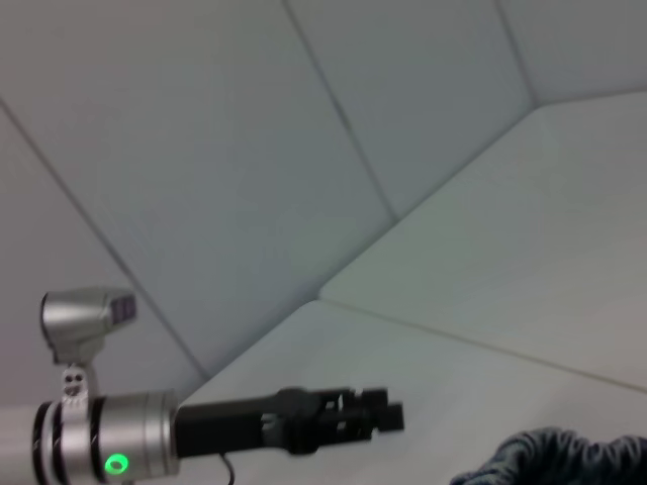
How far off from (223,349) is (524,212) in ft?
1.465

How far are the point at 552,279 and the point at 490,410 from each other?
189 millimetres

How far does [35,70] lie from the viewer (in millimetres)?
698

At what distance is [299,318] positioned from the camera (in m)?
0.852

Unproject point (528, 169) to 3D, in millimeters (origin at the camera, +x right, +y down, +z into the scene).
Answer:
(298, -114, 920)

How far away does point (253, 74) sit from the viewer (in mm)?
832

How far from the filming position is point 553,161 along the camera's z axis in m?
0.904

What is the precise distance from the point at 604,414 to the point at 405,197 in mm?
558

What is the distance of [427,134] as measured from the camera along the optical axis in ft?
3.270

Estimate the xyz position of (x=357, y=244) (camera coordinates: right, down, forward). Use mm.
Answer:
(44, -2, 946)

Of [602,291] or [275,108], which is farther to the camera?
[275,108]

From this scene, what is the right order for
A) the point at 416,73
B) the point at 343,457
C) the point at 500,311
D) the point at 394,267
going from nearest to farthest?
the point at 343,457 → the point at 500,311 → the point at 394,267 → the point at 416,73

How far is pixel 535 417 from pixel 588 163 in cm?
46.5

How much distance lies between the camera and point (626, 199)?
726 mm

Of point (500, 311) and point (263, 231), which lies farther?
point (263, 231)

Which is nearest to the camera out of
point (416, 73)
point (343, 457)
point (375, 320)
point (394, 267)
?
point (343, 457)

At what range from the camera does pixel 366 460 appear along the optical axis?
55.5cm

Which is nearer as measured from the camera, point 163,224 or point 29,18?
point 29,18

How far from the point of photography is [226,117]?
81.9 cm

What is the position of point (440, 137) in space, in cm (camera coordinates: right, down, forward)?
(18.3, -17.7, 101.1)

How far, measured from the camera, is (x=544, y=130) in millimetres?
1014

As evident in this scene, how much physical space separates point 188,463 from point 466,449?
325 mm

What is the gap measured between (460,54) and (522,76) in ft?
0.489
